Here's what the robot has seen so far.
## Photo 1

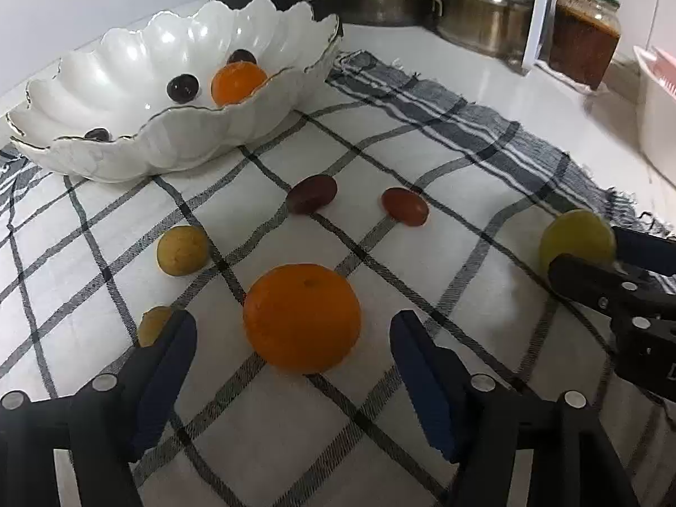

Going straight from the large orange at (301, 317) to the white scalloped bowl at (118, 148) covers 5 inches.
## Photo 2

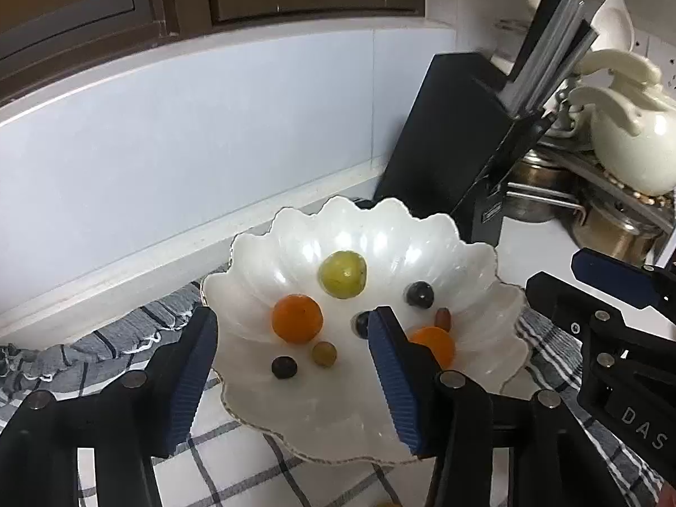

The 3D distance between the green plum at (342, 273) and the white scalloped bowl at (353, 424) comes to 6 inches.
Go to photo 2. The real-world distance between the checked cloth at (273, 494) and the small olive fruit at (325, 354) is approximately 5 inches.
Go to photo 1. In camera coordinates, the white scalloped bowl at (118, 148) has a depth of 6 inches.
